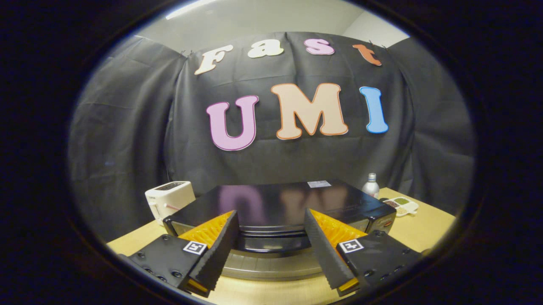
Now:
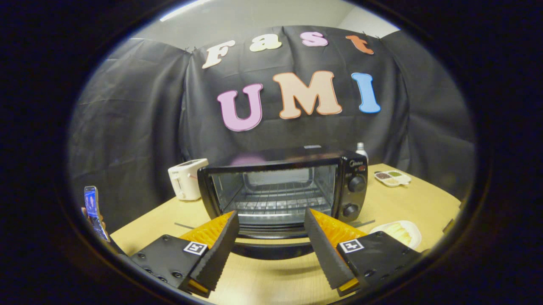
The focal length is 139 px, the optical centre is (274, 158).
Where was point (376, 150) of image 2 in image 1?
[381, 174]
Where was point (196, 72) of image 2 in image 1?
[188, 78]
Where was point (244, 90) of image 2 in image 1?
[237, 102]
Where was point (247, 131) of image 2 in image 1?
[238, 152]
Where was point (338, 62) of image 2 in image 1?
[345, 74]
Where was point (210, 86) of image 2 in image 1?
[201, 95]
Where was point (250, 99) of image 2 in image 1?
[244, 114]
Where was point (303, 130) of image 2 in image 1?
[302, 153]
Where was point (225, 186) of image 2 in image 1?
hidden
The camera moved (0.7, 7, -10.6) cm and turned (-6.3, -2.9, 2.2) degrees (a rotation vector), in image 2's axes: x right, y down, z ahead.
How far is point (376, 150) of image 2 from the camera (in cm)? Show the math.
Same point in image 1: (381, 174)
Lens distortion: too large to triangulate
Estimated depth ≈ 67.7 cm
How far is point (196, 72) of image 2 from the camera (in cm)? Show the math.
Same point in image 1: (188, 78)
Lens distortion: too large to triangulate
Estimated depth ≈ 72.8 cm
